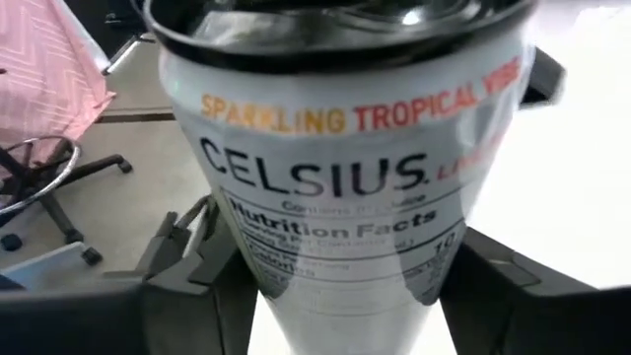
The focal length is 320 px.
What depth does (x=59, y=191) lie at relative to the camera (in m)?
1.452

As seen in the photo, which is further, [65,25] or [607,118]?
[65,25]

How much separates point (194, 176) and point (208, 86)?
1483 mm

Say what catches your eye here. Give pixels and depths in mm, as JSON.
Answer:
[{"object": "canned beverage", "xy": [345, 148], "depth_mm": 47}]

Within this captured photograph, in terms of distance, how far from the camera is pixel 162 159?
153.2cm

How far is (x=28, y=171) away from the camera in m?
1.301

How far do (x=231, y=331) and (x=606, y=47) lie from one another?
46.2 centimetres

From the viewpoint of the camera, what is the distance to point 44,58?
5.170 feet

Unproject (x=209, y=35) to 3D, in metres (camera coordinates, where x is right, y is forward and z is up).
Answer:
(-0.017, 0.051, 0.023)

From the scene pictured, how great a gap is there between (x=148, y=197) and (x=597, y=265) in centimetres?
147.5

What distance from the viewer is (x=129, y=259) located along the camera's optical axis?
1.160 meters

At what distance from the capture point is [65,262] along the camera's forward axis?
43.98 inches

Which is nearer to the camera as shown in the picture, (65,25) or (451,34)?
(451,34)

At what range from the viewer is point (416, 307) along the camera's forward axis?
80 mm

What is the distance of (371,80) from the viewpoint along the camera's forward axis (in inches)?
1.67

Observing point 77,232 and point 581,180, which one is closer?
point 581,180

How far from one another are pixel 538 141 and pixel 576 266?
0.369 feet

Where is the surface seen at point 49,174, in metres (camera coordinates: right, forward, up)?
(-1.124, 1.342, 0.014)
